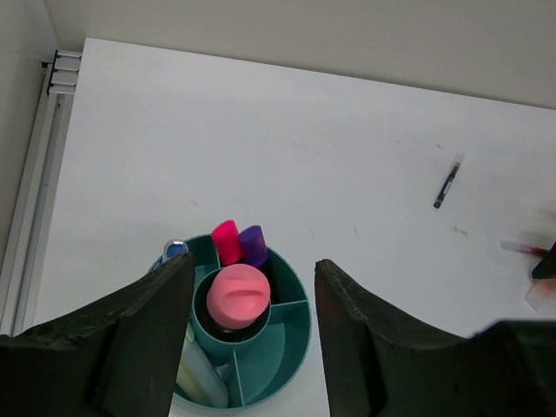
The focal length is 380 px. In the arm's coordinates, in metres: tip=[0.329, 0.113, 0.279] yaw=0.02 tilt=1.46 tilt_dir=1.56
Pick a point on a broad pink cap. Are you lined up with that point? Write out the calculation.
Broad pink cap: at (239, 294)
Where the gripper would land if lowered vertically: (204, 363)
Error right in the image ≈ 0.014 m
Error up in the image ≈ 0.032 m
Image right, in the arm's axes = (cos(yaw), sin(yaw)) = (cos(0.02), sin(0.02)) = (1.000, 0.020)
Image up, in the arm's axes = (-sin(yaw), cos(yaw)) = (-0.020, 1.000)
Move = error right * image right + error up * image up = 0.014 * (1.000, 0.020) + 0.032 * (-0.020, 1.000) = (0.013, 0.032) m
New position = tip + move = (0.329, 0.113) + (0.013, 0.032) = (0.342, 0.145) m
Distance to move = sqrt(0.013^2 + 0.032^2) = 0.035 m
Lined up (within 0.02 m)? 0.035 >= 0.02, so no
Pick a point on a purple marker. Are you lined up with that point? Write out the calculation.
Purple marker: at (255, 255)
Where the gripper would land if lowered vertically: (204, 363)
Error right in the image ≈ 0.035 m
Error up in the image ≈ 0.092 m
Image right, in the arm's axes = (cos(yaw), sin(yaw)) = (cos(0.02), sin(0.02)) = (1.000, 0.020)
Image up, in the arm's axes = (-sin(yaw), cos(yaw)) = (-0.020, 1.000)
Move = error right * image right + error up * image up = 0.035 * (1.000, 0.020) + 0.092 * (-0.020, 1.000) = (0.033, 0.093) m
New position = tip + move = (0.329, 0.113) + (0.033, 0.093) = (0.362, 0.206) m
Distance to move = sqrt(0.033^2 + 0.093^2) = 0.099 m
Lined up (within 0.02 m)? 0.099 >= 0.02, so no
